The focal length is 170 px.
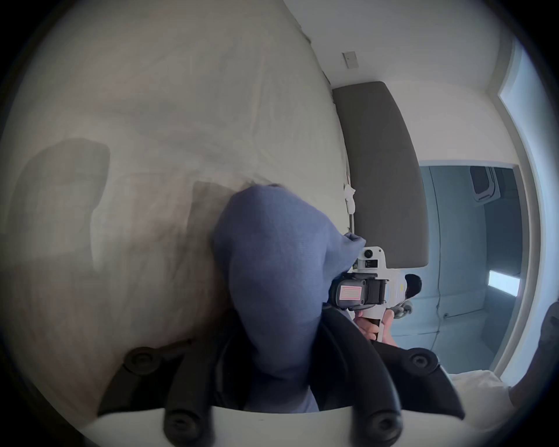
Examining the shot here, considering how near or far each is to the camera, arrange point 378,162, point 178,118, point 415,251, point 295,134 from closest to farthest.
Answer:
1. point 178,118
2. point 295,134
3. point 415,251
4. point 378,162

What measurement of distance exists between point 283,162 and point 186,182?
0.114 m

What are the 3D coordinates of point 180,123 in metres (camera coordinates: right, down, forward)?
(-0.048, -0.050, 0.062)

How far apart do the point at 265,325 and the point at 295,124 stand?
0.237 metres

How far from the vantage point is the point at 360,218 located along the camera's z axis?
37.83 inches

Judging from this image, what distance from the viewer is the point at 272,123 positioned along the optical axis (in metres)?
0.146

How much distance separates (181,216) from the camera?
6.7 centimetres

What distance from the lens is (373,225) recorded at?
915 millimetres

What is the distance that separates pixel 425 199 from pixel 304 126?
993 millimetres

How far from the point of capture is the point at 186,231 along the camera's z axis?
69 mm

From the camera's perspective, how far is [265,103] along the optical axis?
0.438 ft

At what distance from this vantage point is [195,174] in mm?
73

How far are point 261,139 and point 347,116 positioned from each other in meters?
1.299

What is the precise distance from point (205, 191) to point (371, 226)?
103.7 centimetres

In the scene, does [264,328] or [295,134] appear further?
[295,134]

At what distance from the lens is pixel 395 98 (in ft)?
2.884

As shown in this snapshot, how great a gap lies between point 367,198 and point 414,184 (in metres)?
0.339

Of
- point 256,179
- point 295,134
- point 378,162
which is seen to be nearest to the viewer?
point 256,179

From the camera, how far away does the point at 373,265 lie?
0.247 m

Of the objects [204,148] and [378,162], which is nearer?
[204,148]

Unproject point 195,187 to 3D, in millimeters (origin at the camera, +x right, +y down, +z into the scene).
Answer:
(-41, -18, 74)

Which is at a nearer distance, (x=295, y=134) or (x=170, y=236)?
(x=170, y=236)

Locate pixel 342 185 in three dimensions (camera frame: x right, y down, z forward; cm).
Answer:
(26.0, -16.1, 64.6)
